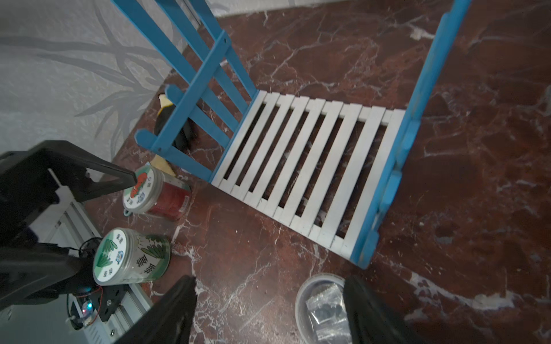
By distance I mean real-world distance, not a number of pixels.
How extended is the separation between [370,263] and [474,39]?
13.83 inches

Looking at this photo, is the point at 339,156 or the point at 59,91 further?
the point at 59,91

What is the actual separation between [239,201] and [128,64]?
1.961 feet

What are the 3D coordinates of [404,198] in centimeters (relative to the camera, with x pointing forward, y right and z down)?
(25.6, 17.8, 3.1)

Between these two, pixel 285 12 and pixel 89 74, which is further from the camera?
pixel 89 74

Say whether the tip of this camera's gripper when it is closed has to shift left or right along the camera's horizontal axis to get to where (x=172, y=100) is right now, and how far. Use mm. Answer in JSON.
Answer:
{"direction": "left", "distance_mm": 139}

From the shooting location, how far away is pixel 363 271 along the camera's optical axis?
24.5 cm

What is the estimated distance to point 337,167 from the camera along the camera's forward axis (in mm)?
295

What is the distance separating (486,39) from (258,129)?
37.0cm

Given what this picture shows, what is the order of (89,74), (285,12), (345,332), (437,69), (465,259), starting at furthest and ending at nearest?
(89,74) → (285,12) → (465,259) → (345,332) → (437,69)

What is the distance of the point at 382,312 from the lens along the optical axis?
0.07m

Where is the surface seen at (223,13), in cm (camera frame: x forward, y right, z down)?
(67.3, -16.0, -51.9)

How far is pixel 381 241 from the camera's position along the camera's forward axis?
249 mm

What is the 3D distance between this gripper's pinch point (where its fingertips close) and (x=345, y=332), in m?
0.14

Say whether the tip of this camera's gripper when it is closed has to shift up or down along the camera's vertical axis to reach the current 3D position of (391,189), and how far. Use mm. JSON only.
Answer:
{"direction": "up", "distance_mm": 42}

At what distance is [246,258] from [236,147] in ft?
0.62

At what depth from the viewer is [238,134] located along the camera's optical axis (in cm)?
39.3

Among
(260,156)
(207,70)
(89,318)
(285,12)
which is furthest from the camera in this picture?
(285,12)

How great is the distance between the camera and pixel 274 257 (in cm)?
29.6

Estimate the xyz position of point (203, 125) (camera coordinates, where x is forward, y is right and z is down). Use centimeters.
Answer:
(33.1, -11.3, -7.7)

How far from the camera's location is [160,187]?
0.35m

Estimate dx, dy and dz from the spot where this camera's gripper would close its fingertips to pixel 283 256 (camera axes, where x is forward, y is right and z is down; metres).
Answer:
(0.196, 0.021, 0.065)

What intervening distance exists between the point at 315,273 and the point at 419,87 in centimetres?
23.1

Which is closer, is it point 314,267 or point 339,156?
point 314,267

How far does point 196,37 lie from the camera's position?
27.9cm

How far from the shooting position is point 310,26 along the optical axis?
1.483 feet

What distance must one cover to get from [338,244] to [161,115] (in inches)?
20.92
